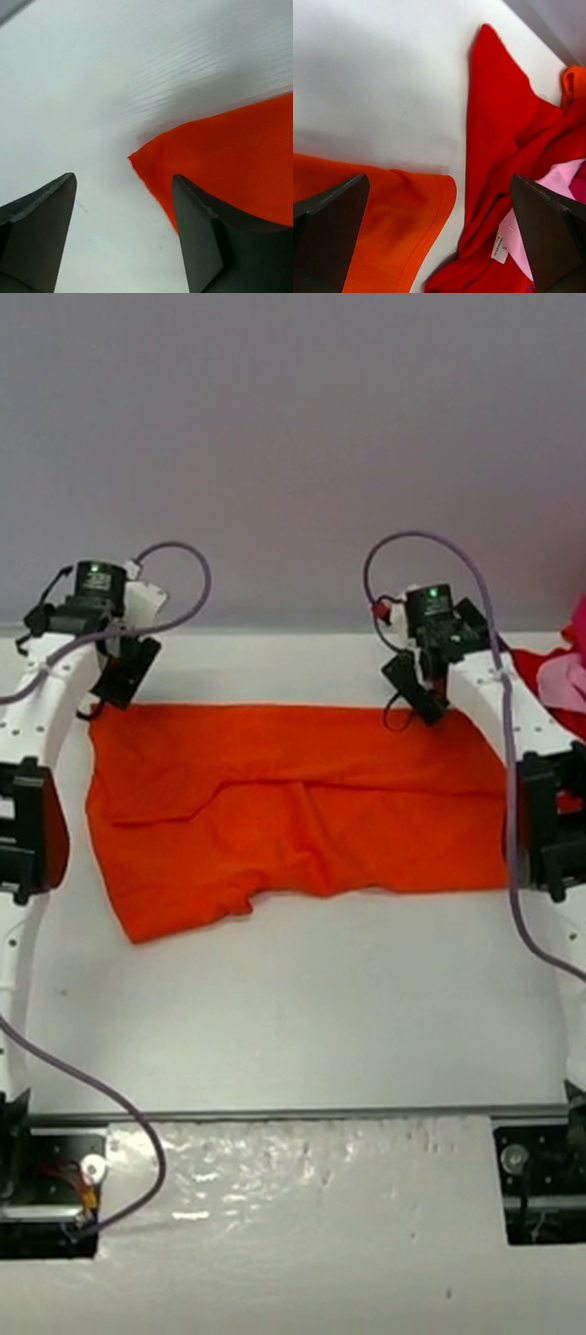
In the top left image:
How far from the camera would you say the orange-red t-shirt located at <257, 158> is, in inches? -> 6.7 in
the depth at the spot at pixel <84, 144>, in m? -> 0.218 m
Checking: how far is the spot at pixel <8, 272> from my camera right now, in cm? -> 6.7 cm
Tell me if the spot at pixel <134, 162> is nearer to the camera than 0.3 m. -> yes
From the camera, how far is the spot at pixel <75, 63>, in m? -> 0.196 m
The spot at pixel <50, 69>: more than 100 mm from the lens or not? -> yes
